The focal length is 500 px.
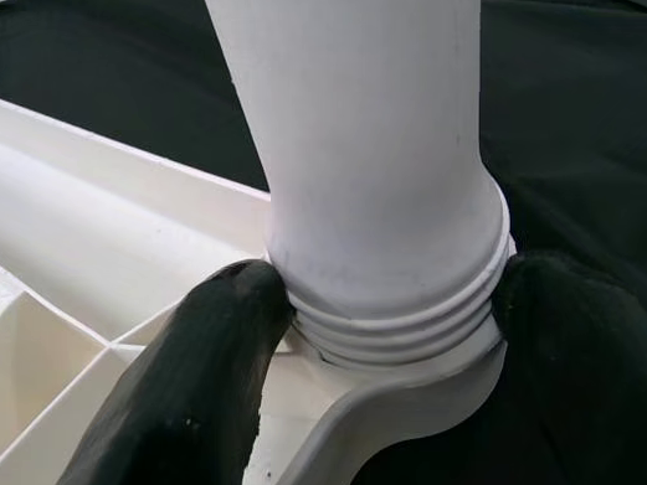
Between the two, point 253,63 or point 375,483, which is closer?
point 253,63

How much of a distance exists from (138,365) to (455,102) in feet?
0.186

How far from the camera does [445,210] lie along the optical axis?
8.0 cm

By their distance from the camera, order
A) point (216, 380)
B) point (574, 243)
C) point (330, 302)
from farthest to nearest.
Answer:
point (574, 243) > point (330, 302) > point (216, 380)

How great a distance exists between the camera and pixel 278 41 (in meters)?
0.067

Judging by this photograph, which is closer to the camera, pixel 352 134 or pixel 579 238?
pixel 352 134

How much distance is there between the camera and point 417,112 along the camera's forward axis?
6.9 cm

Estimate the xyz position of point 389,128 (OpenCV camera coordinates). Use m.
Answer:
(0.009, -0.016, 0.070)

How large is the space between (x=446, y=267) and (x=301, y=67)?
1.57 inches

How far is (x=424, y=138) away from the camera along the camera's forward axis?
72mm

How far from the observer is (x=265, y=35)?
2.65 inches

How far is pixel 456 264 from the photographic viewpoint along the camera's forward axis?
0.275 feet

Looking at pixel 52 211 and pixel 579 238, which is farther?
pixel 52 211

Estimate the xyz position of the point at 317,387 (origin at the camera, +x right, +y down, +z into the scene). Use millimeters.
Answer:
(-1, 30, 107)

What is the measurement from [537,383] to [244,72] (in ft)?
0.217

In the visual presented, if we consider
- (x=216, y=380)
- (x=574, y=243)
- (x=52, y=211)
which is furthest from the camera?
(x=52, y=211)

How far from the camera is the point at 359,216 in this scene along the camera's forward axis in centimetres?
7.9

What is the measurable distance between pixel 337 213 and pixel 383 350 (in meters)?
0.027

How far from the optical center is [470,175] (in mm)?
81

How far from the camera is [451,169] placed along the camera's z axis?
77mm

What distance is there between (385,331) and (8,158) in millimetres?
212

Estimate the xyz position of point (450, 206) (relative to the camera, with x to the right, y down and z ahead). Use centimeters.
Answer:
(2.1, -0.6, 8.1)
